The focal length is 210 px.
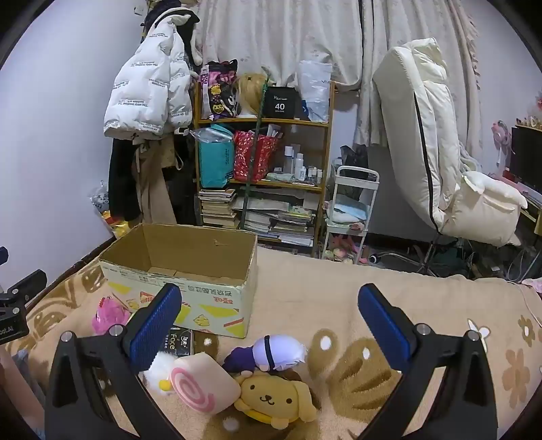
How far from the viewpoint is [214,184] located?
106.1 centimetres

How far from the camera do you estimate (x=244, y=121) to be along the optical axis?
945 millimetres

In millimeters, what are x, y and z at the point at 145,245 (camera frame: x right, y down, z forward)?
(-262, 43, 384)

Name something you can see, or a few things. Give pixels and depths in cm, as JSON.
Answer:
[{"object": "pink swirl cushion", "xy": [199, 386], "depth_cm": 16.3}, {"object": "yellow dog plush", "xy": [274, 399], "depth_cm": 17.3}, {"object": "dark tissue pack", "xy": [178, 342], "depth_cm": 24.9}, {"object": "cream chair", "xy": [440, 152], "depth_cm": 49.9}, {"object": "pink plush", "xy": [108, 315], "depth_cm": 22.4}, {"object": "white trolley", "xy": [348, 209], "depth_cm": 94.0}]

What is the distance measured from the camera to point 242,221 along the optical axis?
1016 millimetres

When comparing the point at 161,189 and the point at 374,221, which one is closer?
the point at 161,189

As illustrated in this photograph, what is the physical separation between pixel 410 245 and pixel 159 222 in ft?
5.539

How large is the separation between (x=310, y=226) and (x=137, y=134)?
3.352 ft

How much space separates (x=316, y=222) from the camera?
3.700 ft

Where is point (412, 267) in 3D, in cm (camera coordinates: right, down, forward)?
(83.7, 24.9, 100.3)

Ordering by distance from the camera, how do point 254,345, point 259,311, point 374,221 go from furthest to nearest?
1. point 374,221
2. point 259,311
3. point 254,345

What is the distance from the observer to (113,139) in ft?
2.670

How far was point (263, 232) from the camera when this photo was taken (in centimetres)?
118.0

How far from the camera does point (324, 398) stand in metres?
0.199

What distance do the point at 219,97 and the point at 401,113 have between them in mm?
846

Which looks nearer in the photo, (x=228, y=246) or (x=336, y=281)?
(x=228, y=246)

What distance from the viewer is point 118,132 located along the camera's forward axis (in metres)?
0.638

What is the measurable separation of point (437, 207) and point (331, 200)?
0.528 metres
